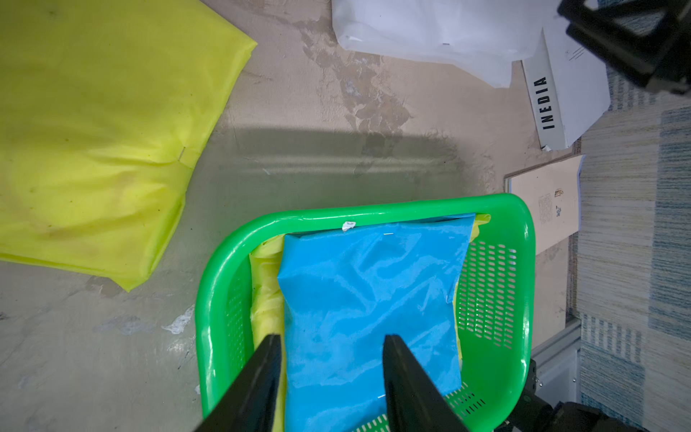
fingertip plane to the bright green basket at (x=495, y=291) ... 17.6cm
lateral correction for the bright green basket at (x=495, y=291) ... Right
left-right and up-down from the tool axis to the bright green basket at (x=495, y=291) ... Right 20.7cm, down 14.3cm
